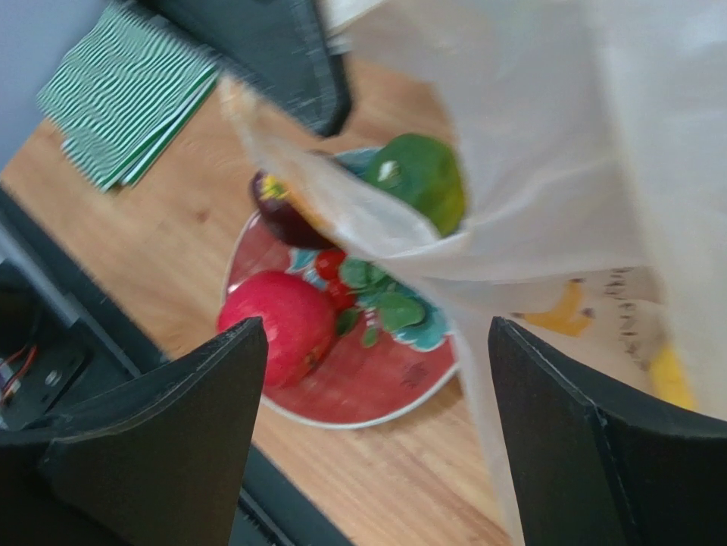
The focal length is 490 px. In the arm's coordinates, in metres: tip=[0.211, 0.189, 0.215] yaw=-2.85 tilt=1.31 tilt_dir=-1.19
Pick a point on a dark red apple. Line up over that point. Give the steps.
Dark red apple: pixel (284, 221)
Spot straight below the gripper: (475, 409)
Offset right in the image ≈ -0.110 m
Offset up in the image ≈ 0.121 m
Image right, in the arm's axes = (cos(yaw), sin(yaw)) = (cos(-2.85), sin(-2.85)) = (-0.958, -0.287)
Image up, in the arm's axes = (-sin(yaw), cos(yaw)) = (0.287, -0.958)
Move = offset right · image right + offset up · image up = -0.110 · (-0.958, -0.287) + 0.121 · (0.287, -0.958) = (0.140, -0.084) m
Goal = tip + move = (0.211, 0.189) + (0.140, -0.084) = (0.351, 0.105) m
Length of the move = √(0.140² + (-0.084)²) = 0.163 m
Lined up already (within 0.02 m)? 0.163 ≥ 0.02, so no
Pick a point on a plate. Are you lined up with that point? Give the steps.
Plate: pixel (369, 384)
Spot straight below the gripper: (475, 409)
Offset right in the image ≈ -0.070 m
Offset up in the image ≈ 0.019 m
Image right, in the arm's axes = (cos(yaw), sin(yaw)) = (cos(-2.85), sin(-2.85)) = (-0.958, -0.287)
Image up, in the arm's axes = (-sin(yaw), cos(yaw)) = (0.287, -0.958)
Move = offset right · image right + offset up · image up = -0.070 · (-0.958, -0.287) + 0.019 · (0.287, -0.958) = (0.073, 0.002) m
Goal = tip + move = (0.211, 0.189) + (0.073, 0.002) = (0.284, 0.191) m
Length of the move = √(0.073² + 0.002²) = 0.073 m
Lined up (within 0.02 m)? 0.073 ≥ 0.02, so no
